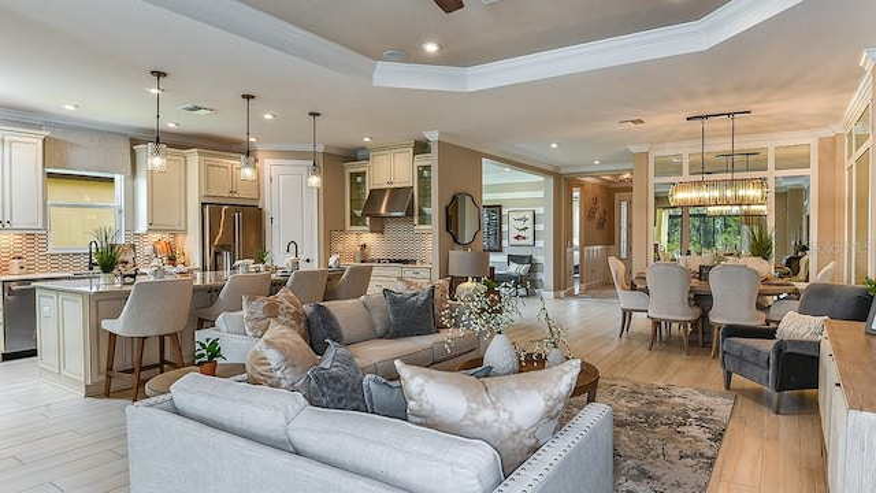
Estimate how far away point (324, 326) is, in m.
3.68
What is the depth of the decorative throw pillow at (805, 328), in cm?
391.6
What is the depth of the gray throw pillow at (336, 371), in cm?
179.8
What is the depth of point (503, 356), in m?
2.81
